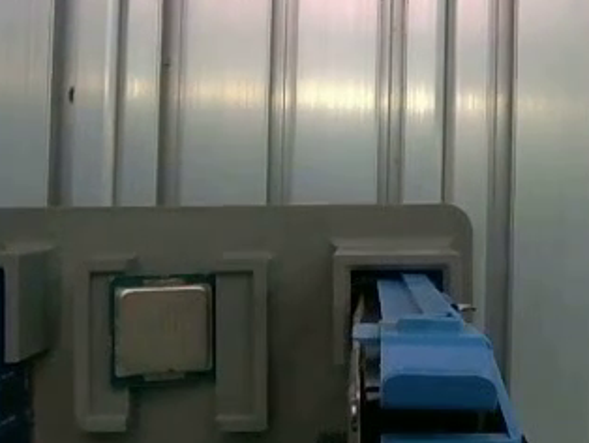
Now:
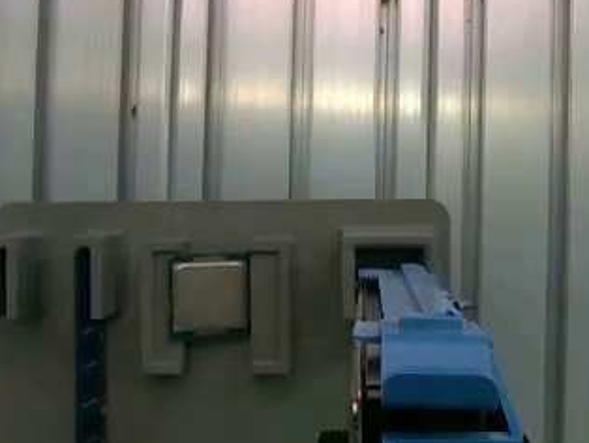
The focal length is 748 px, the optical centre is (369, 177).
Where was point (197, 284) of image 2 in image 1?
[148, 314]
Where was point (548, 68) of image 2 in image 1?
out of view
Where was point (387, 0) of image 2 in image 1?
out of view
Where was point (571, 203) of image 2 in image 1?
out of view
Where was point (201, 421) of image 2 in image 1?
out of view
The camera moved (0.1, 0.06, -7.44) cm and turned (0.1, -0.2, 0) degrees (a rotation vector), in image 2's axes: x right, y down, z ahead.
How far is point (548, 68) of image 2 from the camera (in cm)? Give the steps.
Match in image 1: out of view, so can't triangulate
Estimated depth ~ 34.6 cm
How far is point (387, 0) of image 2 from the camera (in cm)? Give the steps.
Match in image 1: out of view, so can't triangulate
Estimated depth ~ 35.2 cm
